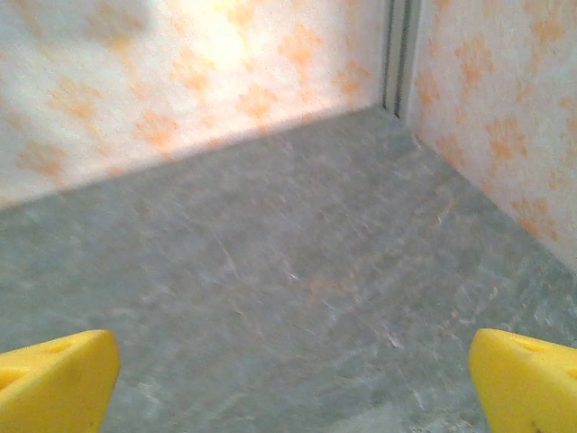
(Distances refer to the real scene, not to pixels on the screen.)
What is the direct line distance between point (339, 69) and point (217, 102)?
Roughly 17.8cm
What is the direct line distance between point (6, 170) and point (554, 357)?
Roughly 55.6cm
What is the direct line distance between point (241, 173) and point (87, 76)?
Roughly 20.7cm
